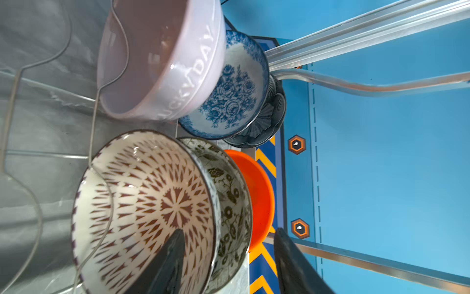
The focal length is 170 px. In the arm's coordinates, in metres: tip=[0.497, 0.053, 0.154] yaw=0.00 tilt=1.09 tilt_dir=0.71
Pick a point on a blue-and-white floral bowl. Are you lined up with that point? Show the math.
Blue-and-white floral bowl: pixel (234, 99)
Spot straight below the gripper: (150, 214)
Offset right in the picture ~ 0.097 m
Offset up in the picture ~ 0.126 m
Picture right, in the arm's axes = (cos(yaw), sin(yaw)) = (cos(0.00), sin(0.00)) = (1.000, 0.000)
Picture up, in the arm's axes = (-sin(yaw), cos(yaw)) = (0.000, 1.000)
Move = offset right * picture right + offset up * picture up = 0.097 * (1.000, 0.000) + 0.126 * (0.000, 1.000) = (0.097, 0.126) m
Target = tip + move = (0.497, 0.053) + (0.097, 0.126) = (0.594, 0.179) m
Distance to move = sqrt(0.097**2 + 0.126**2) = 0.159 m
Lined up (within 0.02 m)? 0.159 >= 0.02, so no
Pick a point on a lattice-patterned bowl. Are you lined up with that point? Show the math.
Lattice-patterned bowl: pixel (152, 199)
Spot straight below the gripper: (150, 214)
Offset right in the picture ~ 0.001 m
Offset up in the picture ~ 0.012 m
Picture right, in the arm's axes = (cos(yaw), sin(yaw)) = (cos(0.00), sin(0.00)) = (1.000, 0.000)
Picture up, in the arm's axes = (-sin(yaw), cos(yaw)) = (0.000, 1.000)
Move = offset right * picture right + offset up * picture up = 0.001 * (1.000, 0.000) + 0.012 * (0.000, 1.000) = (0.001, 0.012) m
Target = tip + move = (0.497, 0.053) + (0.001, 0.012) = (0.498, 0.065) m
Distance to move = sqrt(0.001**2 + 0.012**2) = 0.012 m
Lined up (within 0.02 m)? 0.012 < 0.02, so yes
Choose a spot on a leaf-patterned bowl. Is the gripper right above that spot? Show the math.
Leaf-patterned bowl: pixel (229, 199)
Spot straight below the gripper: (150, 214)
Offset right in the picture ~ 0.059 m
Offset up in the picture ~ 0.009 m
Picture right, in the arm's axes = (cos(yaw), sin(yaw)) = (cos(0.00), sin(0.00)) = (1.000, 0.000)
Picture up, in the arm's axes = (-sin(yaw), cos(yaw)) = (0.000, 1.000)
Move = offset right * picture right + offset up * picture up = 0.059 * (1.000, 0.000) + 0.009 * (0.000, 1.000) = (0.059, 0.009) m
Target = tip + move = (0.497, 0.053) + (0.059, 0.009) = (0.556, 0.062) m
Distance to move = sqrt(0.059**2 + 0.009**2) = 0.060 m
Lined up (within 0.02 m)? 0.060 >= 0.02, so no
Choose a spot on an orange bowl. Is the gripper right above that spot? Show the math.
Orange bowl: pixel (260, 194)
Spot straight below the gripper: (150, 214)
Offset right in the picture ~ 0.102 m
Offset up in the picture ~ 0.010 m
Picture right, in the arm's axes = (cos(yaw), sin(yaw)) = (cos(0.00), sin(0.00)) = (1.000, 0.000)
Picture up, in the arm's axes = (-sin(yaw), cos(yaw)) = (0.000, 1.000)
Move = offset right * picture right + offset up * picture up = 0.102 * (1.000, 0.000) + 0.010 * (0.000, 1.000) = (0.102, 0.010) m
Target = tip + move = (0.497, 0.053) + (0.102, 0.010) = (0.599, 0.063) m
Distance to move = sqrt(0.102**2 + 0.010**2) = 0.102 m
Lined up (within 0.02 m)? 0.102 >= 0.02, so no
